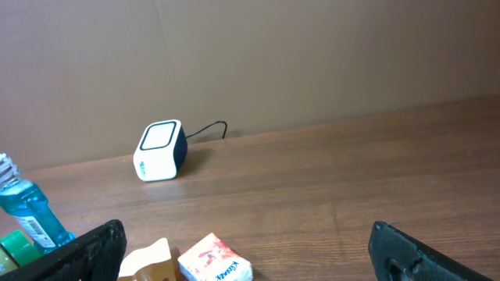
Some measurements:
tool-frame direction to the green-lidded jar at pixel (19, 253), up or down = down
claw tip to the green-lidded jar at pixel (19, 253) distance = 0.391 meters
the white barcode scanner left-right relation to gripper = left
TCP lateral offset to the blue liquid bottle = left by 0.274 meters
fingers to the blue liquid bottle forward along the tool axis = 0.175 meters
